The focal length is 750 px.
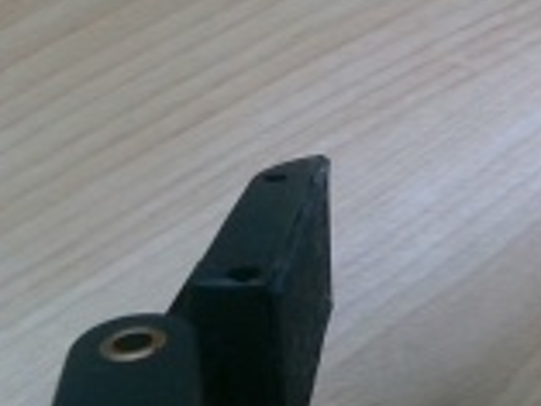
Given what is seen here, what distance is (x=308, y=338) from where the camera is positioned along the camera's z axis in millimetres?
90

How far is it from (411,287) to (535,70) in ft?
0.212

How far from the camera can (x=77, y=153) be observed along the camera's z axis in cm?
17.0

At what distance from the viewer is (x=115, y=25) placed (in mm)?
189

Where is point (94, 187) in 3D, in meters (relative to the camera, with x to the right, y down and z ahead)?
(-0.035, -0.003, 0.164)

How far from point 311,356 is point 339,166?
0.072m

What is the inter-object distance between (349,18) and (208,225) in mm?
65

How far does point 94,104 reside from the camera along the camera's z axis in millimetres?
176

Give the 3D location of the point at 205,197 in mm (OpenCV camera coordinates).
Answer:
(-13, -1, 160)

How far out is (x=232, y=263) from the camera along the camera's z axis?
7.9 cm

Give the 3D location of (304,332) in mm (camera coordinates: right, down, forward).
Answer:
(4, 15, 88)

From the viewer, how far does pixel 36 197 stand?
165 millimetres

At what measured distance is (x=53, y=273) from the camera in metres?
0.155

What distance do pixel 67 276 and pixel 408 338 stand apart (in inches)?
2.64

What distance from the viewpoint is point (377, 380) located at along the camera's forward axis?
0.443ft

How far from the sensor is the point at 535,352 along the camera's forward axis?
13.4 cm
